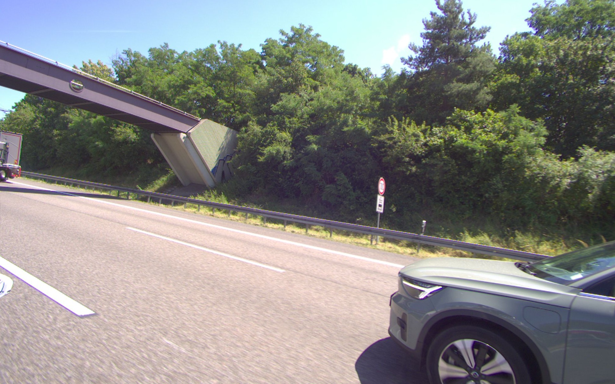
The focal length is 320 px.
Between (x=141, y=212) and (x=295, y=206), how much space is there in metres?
9.02

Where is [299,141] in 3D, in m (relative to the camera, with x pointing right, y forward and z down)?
(-0.72, 22.83, -4.12)

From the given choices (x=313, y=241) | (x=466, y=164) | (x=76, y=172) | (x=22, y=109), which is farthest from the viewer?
(x=22, y=109)

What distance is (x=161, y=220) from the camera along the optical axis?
42.5 feet

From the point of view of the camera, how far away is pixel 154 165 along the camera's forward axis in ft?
115

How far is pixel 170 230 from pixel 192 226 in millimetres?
1717

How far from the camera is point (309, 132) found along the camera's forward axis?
22605mm

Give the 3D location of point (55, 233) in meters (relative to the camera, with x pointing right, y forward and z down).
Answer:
(-6.11, 7.61, 0.76)

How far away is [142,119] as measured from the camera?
2150 cm

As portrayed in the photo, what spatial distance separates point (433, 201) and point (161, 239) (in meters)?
13.9

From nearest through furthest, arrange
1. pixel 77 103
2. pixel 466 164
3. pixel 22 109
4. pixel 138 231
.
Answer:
pixel 138 231 → pixel 466 164 → pixel 77 103 → pixel 22 109

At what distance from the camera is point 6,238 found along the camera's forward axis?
6.46m

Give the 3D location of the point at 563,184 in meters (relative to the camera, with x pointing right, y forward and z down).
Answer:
(11.31, 14.03, -0.67)

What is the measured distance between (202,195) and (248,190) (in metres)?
4.80

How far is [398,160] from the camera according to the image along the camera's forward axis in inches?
796

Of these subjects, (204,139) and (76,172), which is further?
(76,172)

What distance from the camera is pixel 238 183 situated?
78.5ft

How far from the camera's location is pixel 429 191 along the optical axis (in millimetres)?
18527

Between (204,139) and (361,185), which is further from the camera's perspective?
(204,139)

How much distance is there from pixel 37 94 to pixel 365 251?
2027cm

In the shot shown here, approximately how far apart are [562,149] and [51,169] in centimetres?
5342

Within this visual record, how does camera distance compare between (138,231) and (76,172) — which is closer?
(138,231)

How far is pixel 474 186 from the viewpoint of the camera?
55.2 ft
